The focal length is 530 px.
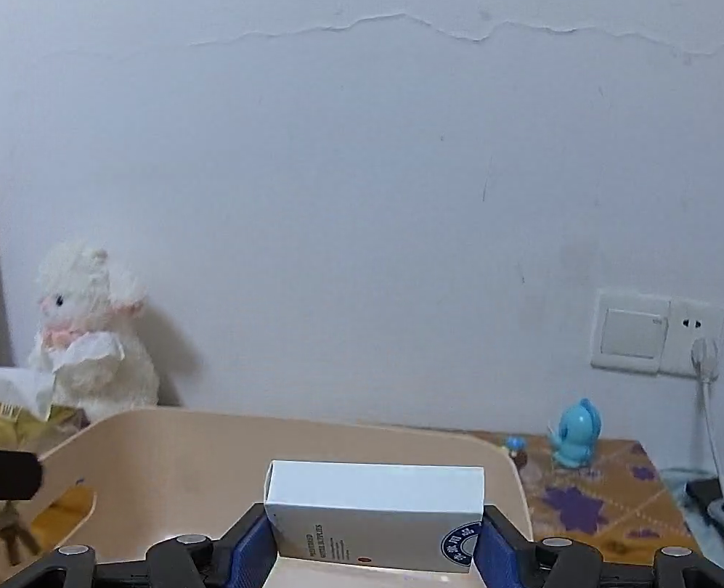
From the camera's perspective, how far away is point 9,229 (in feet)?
2.114

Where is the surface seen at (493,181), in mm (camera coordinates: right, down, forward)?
(135, -121, 552)

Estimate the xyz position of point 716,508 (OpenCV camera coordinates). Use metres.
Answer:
(0.392, 0.218, 0.470)

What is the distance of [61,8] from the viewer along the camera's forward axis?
22.31 inches

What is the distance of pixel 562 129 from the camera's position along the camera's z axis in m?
0.529

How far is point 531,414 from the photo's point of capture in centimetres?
59.7

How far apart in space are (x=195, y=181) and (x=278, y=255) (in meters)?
0.131

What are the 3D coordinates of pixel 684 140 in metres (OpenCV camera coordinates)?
(0.347, -0.184, 0.508)

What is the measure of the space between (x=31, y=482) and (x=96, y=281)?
0.428 metres

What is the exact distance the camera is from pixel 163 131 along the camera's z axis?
58.8 centimetres

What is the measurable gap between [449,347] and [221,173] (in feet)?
1.053

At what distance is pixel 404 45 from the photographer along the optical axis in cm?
53.5

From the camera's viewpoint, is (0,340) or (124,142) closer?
(124,142)

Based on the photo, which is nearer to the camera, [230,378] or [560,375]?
[560,375]

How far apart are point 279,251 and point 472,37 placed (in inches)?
12.38

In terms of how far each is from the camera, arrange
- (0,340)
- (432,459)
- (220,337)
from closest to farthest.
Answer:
(432,459) < (220,337) < (0,340)

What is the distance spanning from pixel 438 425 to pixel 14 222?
24.77 inches

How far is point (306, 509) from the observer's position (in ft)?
0.398

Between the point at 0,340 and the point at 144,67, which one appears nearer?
the point at 144,67

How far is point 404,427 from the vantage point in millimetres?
623

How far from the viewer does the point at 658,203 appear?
527mm

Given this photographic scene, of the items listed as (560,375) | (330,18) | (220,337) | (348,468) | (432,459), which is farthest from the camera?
(220,337)

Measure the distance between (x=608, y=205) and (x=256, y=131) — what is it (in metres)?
0.386
